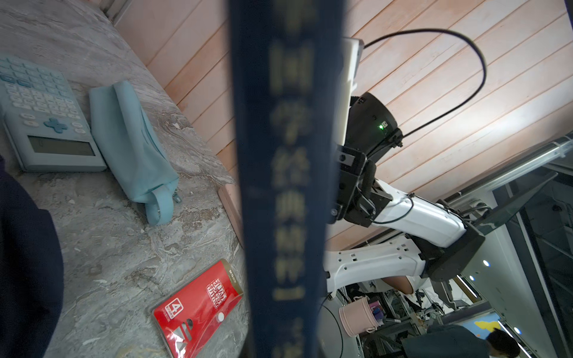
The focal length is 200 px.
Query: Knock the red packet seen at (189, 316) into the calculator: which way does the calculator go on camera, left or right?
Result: left
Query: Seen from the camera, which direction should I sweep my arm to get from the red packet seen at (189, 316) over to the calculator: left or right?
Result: left
